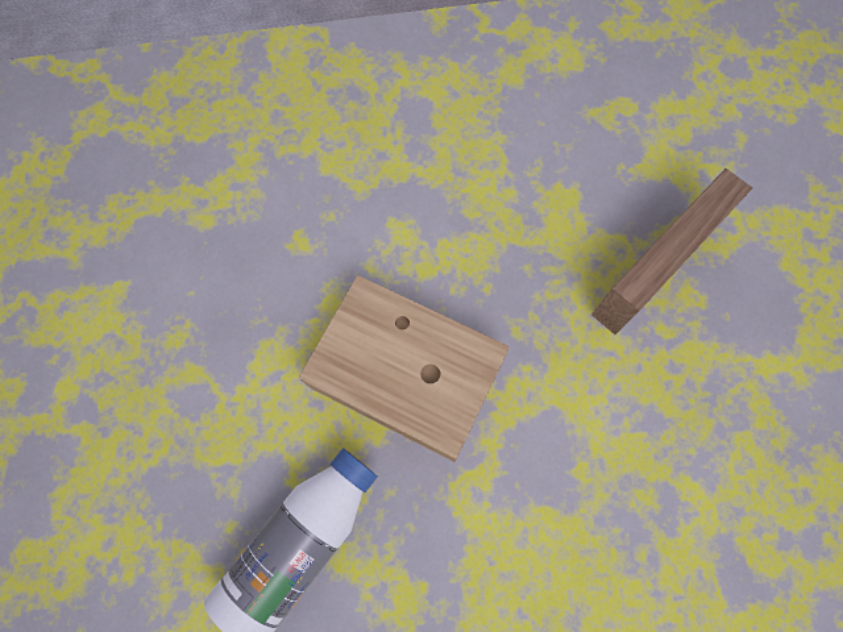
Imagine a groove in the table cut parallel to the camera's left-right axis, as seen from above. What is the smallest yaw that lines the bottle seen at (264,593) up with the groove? 52 degrees
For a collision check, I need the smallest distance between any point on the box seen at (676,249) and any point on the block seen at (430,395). 7.3cm
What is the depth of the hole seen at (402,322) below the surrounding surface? 0.8cm
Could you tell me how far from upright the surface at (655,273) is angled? 90 degrees
